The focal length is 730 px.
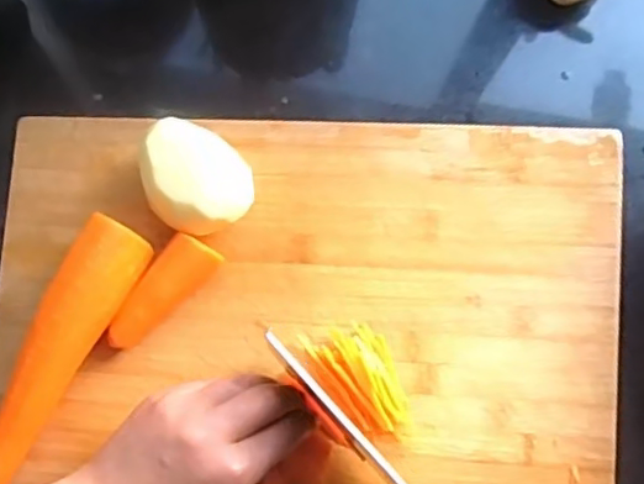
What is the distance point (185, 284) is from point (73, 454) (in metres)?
0.13

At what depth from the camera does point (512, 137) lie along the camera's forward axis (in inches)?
18.59

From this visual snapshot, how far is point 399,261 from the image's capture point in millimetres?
455

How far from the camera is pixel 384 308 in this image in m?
0.45

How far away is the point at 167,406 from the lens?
362 millimetres

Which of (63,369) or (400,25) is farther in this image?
(400,25)

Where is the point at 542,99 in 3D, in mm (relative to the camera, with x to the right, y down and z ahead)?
(136, -88, 504)

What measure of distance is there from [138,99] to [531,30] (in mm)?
372

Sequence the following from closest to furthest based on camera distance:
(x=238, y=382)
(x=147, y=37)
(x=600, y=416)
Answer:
(x=238, y=382) < (x=600, y=416) < (x=147, y=37)

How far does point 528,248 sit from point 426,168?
0.08m

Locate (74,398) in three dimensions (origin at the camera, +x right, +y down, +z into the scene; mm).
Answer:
(-149, 94, 418)

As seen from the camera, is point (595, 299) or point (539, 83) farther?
point (539, 83)

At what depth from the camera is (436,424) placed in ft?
1.41

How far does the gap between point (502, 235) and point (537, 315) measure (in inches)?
2.03

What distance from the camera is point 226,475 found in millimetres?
346

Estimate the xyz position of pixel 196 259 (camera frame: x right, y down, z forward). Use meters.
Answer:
(-0.073, 0.010, 0.421)

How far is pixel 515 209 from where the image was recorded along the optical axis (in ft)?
1.53

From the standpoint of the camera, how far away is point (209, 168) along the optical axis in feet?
1.39

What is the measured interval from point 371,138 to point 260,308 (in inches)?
4.93

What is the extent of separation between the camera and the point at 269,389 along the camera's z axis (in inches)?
14.86

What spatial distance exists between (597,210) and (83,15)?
468mm

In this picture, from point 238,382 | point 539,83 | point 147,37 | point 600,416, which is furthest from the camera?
point 147,37

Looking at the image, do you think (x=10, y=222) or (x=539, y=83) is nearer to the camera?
(x=10, y=222)
